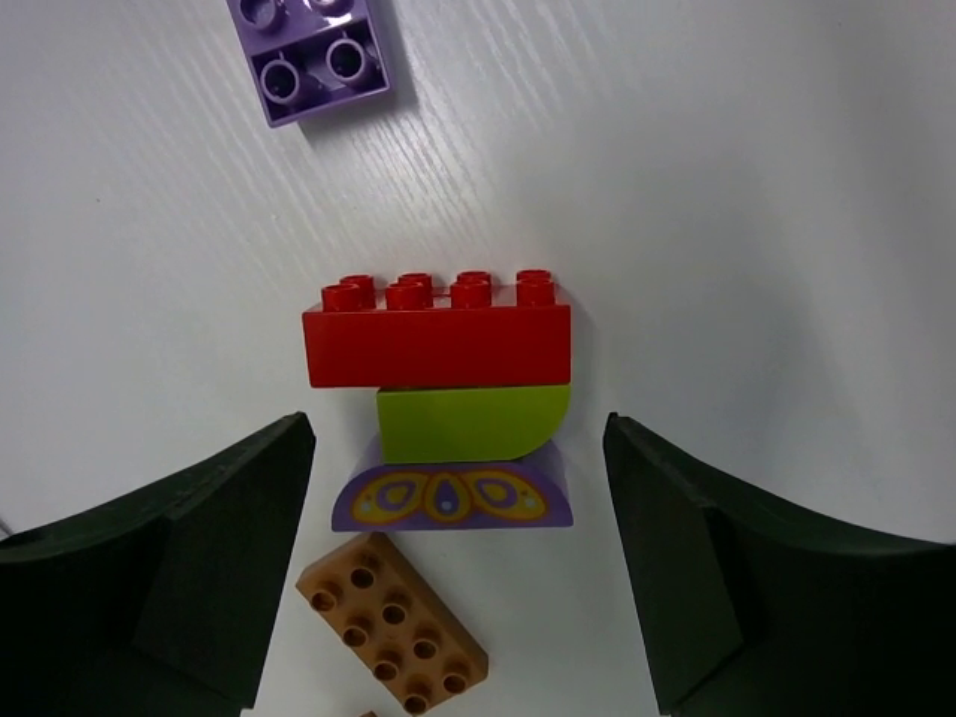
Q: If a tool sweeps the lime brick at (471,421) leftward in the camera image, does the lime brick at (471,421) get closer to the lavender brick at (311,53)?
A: yes
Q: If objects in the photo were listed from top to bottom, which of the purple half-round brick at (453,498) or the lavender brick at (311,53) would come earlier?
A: the lavender brick
